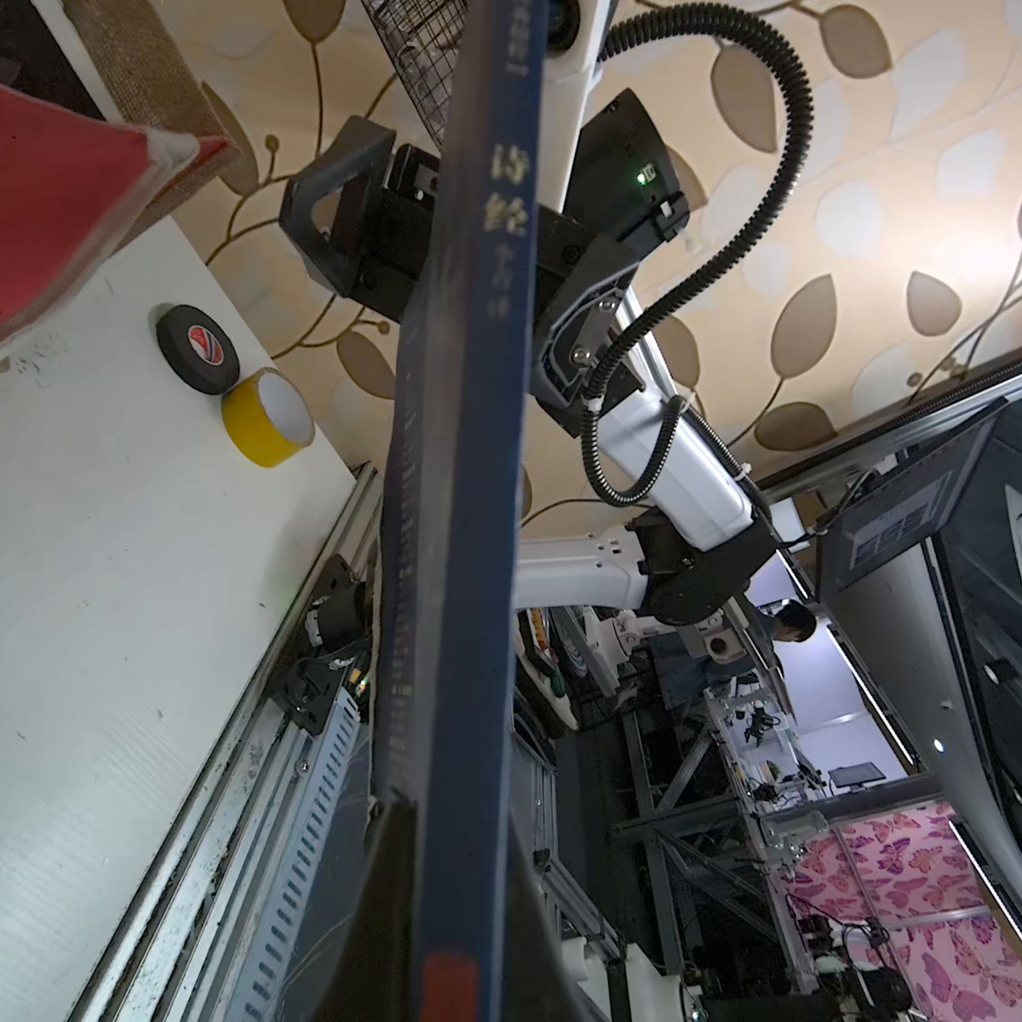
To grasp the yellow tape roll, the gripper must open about 88 mm.
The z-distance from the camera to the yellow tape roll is 578 mm.
